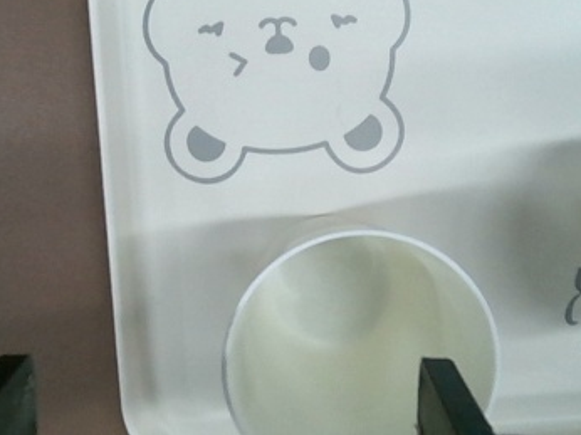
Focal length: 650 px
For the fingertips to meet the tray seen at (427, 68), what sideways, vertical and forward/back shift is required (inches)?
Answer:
2.9 inches to the right, 3.3 inches up and 3.9 inches forward to reach the tray.
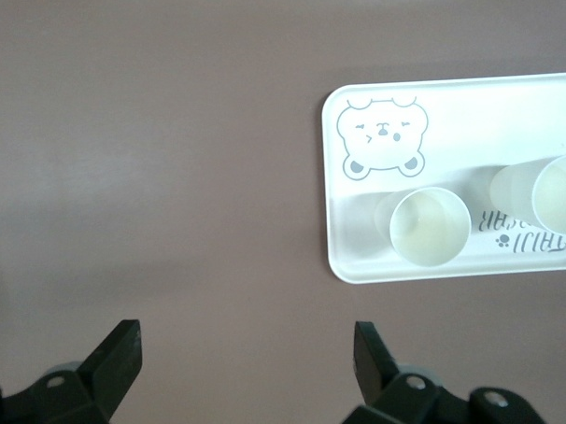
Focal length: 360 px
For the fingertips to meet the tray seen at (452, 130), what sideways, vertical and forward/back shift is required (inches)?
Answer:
8.5 inches to the right, 4.9 inches up and 10.0 inches forward to reach the tray.
